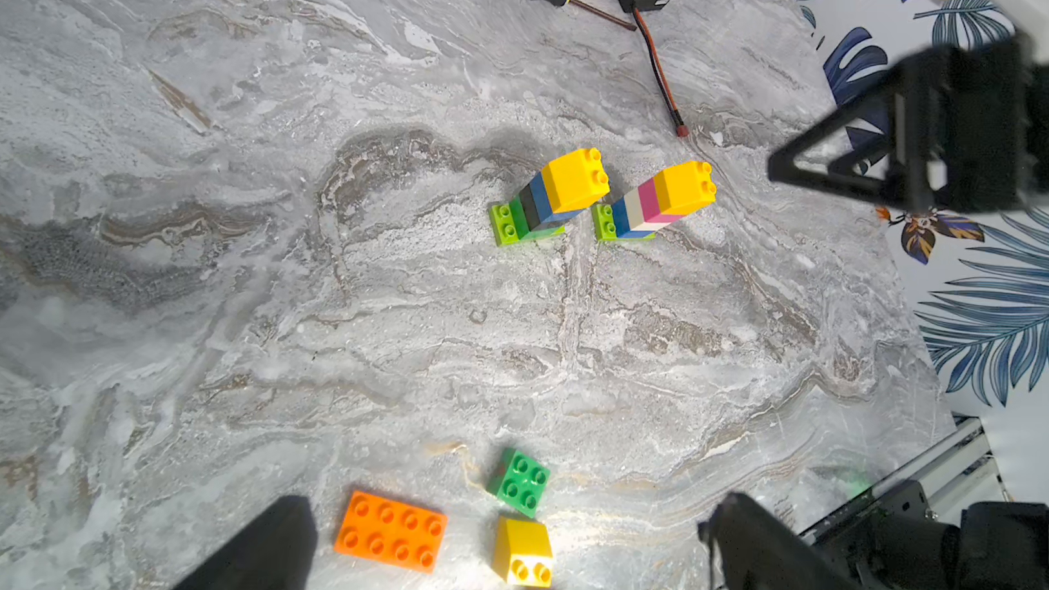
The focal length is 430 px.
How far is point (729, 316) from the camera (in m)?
0.449
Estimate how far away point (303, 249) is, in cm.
29.5
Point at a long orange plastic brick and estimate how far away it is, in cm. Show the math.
Location: (391, 532)
Opposite edges: (343, 520), (439, 546)
Size in the image = sqrt((439 - 343)**2 + (546 - 520)**2) = 99 px
True size ~ 6.1 cm
Distance = focal length * true size / size in the image = 430 * 6.1 / 99 = 26.5 cm
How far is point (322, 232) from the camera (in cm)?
30.2
